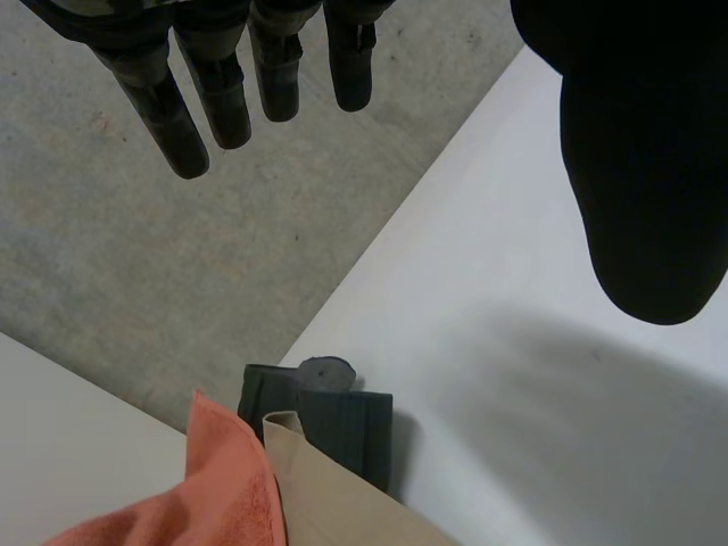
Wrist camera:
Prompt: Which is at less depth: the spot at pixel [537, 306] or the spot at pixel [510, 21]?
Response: the spot at pixel [537, 306]

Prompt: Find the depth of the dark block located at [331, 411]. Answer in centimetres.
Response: 25.8 cm

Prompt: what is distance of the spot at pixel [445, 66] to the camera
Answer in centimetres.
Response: 70.5 cm

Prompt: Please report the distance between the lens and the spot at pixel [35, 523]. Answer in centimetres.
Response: 47.0 cm

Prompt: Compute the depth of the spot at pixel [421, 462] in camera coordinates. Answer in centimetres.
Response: 28.0 cm

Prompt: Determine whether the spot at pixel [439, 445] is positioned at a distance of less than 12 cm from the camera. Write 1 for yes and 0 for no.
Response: 0

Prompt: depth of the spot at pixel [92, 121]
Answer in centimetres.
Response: 60.9 cm

